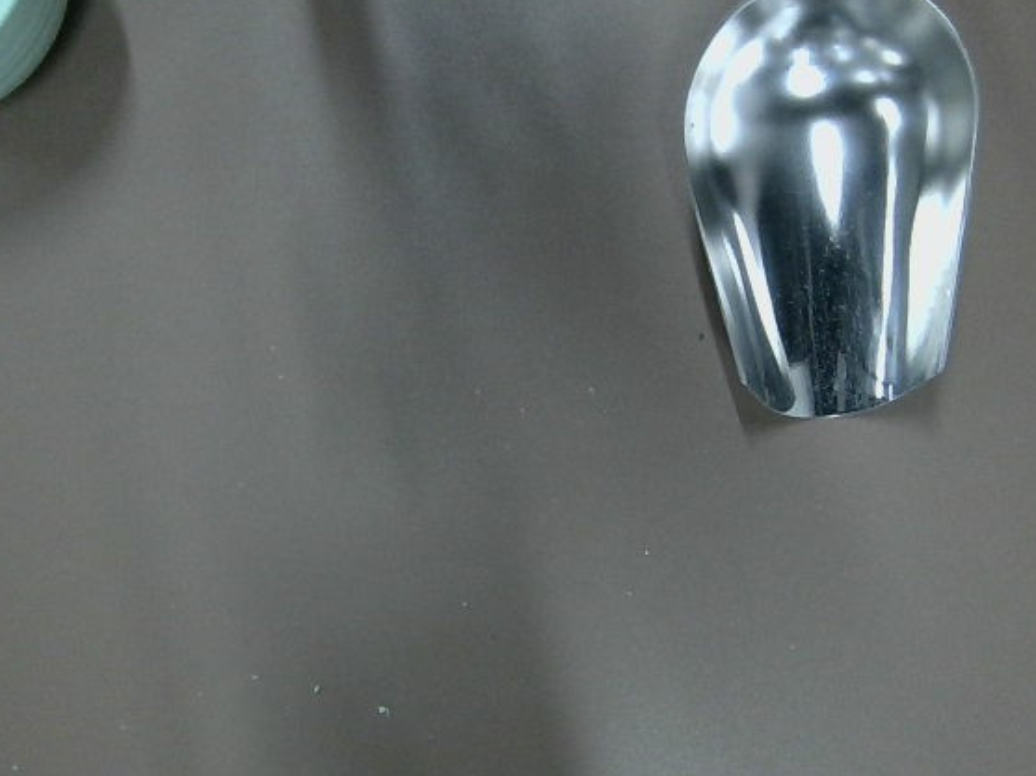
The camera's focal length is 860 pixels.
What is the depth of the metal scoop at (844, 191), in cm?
28.2
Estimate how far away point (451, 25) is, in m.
0.340
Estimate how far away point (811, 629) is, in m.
0.309
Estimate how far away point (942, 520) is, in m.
0.307
